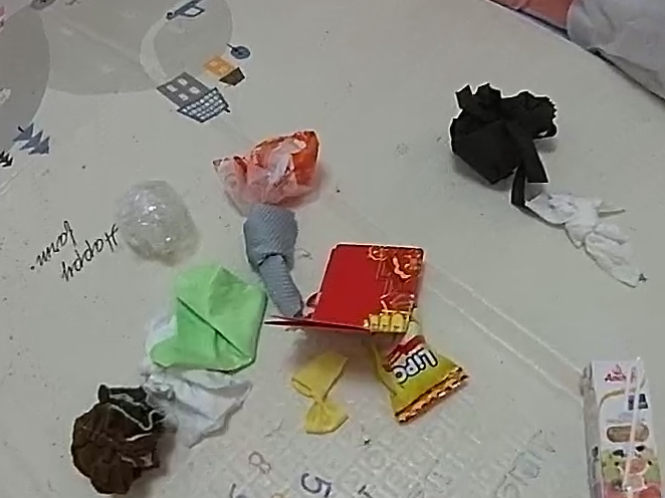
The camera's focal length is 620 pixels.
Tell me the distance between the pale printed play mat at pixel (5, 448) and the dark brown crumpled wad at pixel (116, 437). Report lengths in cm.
About 16 cm apart.
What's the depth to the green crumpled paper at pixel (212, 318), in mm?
I'd estimate 520 mm.
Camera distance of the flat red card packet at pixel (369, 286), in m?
Depth: 0.54 m.
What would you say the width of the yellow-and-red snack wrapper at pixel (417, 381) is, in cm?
That'd be about 6 cm.
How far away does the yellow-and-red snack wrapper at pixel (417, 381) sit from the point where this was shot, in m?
Estimated at 0.50 m.
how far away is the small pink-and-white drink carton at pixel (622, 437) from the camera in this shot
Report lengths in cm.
Maybe 46 cm.
